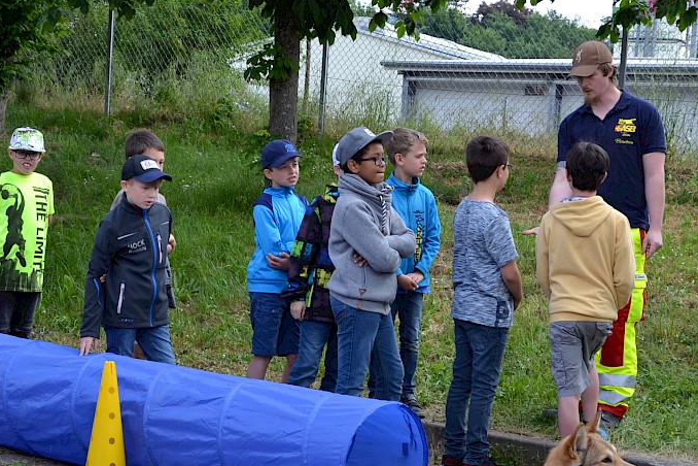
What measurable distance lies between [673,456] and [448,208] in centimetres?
619

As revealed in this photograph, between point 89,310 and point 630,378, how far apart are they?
345 centimetres

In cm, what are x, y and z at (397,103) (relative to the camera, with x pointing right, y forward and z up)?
(76, 1764, 201)

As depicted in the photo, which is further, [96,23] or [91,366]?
[96,23]

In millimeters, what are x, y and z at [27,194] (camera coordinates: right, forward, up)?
(-2317, 7991, 278)

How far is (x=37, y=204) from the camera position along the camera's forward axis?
317 inches

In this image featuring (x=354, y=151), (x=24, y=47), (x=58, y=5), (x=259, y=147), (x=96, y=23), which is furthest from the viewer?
(x=96, y=23)

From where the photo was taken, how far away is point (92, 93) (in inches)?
709

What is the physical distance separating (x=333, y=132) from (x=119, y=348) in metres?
8.95

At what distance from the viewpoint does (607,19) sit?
1193 cm

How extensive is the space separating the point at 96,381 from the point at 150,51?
44.4ft

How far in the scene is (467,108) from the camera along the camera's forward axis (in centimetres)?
1714

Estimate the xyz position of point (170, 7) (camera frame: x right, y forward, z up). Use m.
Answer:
(-3.75, 23.61, 4.71)

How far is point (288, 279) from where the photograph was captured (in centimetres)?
715

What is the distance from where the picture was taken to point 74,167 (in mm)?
14045

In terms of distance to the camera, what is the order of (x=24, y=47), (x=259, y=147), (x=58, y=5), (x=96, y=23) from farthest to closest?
(x=96, y=23) → (x=24, y=47) → (x=259, y=147) → (x=58, y=5)

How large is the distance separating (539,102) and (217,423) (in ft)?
40.6

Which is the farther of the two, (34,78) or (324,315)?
(34,78)

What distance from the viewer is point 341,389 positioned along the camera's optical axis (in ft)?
21.5

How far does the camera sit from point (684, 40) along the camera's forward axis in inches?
652

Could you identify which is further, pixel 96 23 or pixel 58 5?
pixel 96 23

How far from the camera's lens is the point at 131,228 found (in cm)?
716

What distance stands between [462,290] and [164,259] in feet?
6.66
